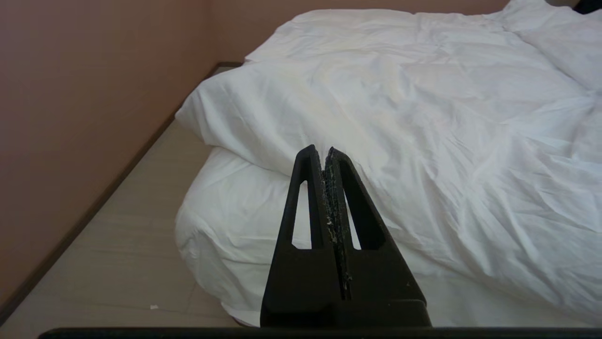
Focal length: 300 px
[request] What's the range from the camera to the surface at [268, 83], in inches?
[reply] 27.8 inches
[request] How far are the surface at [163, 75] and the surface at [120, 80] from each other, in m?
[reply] 0.369 metres
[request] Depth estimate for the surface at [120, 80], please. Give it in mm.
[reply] 1402 millimetres
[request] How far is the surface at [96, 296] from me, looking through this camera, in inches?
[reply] 40.3 inches
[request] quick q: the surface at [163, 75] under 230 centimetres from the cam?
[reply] yes
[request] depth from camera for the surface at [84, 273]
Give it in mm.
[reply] 1085 millimetres
